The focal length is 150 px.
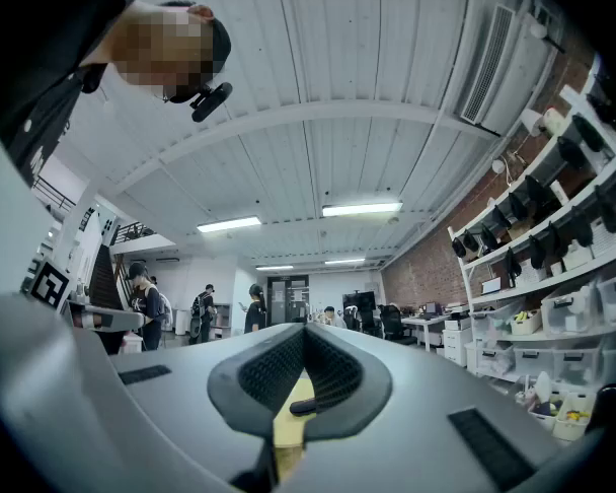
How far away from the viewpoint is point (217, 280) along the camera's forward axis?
4.175 meters

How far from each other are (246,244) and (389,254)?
4.705 m

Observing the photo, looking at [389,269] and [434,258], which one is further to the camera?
[389,269]

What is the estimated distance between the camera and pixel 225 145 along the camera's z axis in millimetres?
1549

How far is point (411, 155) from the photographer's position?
173.0 cm

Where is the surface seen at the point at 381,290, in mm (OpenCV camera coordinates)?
(2862, 1715, 5491)

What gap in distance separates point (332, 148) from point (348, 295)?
5.097 metres

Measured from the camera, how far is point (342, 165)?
1977 millimetres

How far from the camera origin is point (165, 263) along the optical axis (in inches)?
171.37

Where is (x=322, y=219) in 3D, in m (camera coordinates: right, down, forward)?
(0.313, -0.574, 3.206)

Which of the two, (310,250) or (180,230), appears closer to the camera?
(180,230)

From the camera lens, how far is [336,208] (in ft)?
7.293

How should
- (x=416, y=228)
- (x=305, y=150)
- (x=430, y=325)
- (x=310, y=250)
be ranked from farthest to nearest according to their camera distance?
(x=310, y=250) → (x=416, y=228) → (x=430, y=325) → (x=305, y=150)

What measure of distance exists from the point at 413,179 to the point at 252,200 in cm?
273.6

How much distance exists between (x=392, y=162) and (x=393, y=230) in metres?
2.319

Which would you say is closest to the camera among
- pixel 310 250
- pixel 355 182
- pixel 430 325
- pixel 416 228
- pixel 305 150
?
pixel 305 150

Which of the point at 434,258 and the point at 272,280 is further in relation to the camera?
the point at 272,280

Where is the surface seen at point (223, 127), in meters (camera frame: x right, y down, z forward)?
(-0.890, -1.263, 1.243)

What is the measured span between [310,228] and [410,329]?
124.95 inches

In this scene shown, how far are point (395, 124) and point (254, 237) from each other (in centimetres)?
370.0

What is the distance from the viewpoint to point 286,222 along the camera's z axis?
3.273 meters

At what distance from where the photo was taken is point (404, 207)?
286.0cm

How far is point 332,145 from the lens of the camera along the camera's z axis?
168.5 centimetres
